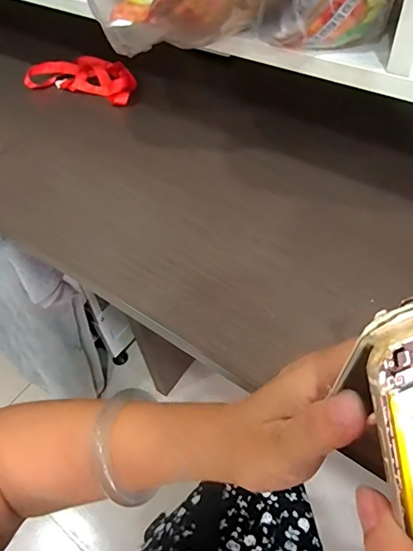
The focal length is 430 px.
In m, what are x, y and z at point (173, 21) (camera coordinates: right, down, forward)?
(-0.024, -0.183, 0.294)

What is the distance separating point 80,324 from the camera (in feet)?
3.151

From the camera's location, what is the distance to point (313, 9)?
0.914 ft

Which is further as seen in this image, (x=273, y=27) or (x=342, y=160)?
(x=342, y=160)

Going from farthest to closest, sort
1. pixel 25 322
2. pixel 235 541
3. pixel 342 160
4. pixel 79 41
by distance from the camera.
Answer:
pixel 79 41, pixel 25 322, pixel 235 541, pixel 342 160

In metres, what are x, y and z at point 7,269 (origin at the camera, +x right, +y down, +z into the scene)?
(-0.357, -0.013, 0.768)

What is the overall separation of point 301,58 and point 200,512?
1.725 ft

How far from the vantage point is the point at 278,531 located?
1.836 feet

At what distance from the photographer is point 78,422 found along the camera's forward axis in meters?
0.284

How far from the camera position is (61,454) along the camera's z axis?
27.5cm

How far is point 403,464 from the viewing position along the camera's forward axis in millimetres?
152

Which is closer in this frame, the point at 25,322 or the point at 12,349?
the point at 25,322

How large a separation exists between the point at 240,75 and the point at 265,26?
271 millimetres

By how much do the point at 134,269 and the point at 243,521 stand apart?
0.372 m

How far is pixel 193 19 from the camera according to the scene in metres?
0.295

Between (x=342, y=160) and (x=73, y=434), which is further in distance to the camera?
(x=342, y=160)

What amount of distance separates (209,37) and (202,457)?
28.9 centimetres

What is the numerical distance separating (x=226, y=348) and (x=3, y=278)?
626mm

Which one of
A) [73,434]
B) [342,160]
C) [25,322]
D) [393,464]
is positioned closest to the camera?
[393,464]

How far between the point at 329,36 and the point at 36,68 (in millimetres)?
442

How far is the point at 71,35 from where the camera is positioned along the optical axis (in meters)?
0.981

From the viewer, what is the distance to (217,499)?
1.851 feet

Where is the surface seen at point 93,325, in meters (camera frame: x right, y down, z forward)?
(-0.287, 0.123, 1.093)
